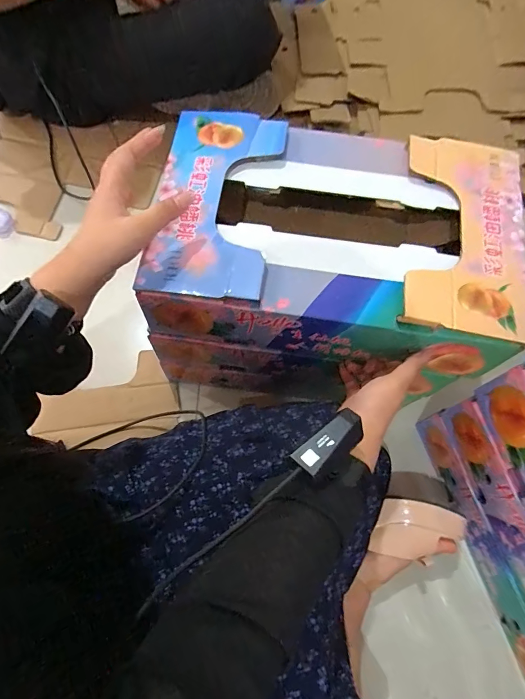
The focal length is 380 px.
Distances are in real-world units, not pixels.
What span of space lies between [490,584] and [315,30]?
1.15 metres

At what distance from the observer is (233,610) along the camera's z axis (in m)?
0.23

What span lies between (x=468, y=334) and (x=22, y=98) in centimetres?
95.5

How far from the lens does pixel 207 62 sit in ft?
2.68

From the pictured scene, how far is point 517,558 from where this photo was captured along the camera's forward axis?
45.2 cm

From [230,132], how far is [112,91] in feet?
1.70

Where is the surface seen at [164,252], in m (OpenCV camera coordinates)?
(-0.104, -0.096, 0.407)

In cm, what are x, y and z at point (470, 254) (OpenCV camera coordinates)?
(21.3, -9.2, 43.0)

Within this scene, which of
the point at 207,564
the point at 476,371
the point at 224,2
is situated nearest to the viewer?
the point at 207,564

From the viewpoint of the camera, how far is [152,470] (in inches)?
16.60

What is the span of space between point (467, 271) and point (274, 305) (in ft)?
0.66

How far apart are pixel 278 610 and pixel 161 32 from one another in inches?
36.39

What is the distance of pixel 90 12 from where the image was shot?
714 mm

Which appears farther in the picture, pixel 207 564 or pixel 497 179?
pixel 497 179

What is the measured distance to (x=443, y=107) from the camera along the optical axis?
892 millimetres

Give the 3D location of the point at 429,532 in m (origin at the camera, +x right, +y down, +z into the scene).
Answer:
(0.223, 0.250, 0.495)

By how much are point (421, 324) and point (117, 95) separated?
80.0 cm

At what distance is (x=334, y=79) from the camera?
91.6 centimetres

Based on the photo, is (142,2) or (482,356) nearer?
(482,356)

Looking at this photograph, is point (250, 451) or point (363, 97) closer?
point (250, 451)

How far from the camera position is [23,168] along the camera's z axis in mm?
802

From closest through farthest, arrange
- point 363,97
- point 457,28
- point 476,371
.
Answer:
1. point 476,371
2. point 363,97
3. point 457,28

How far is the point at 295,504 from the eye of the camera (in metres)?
0.31
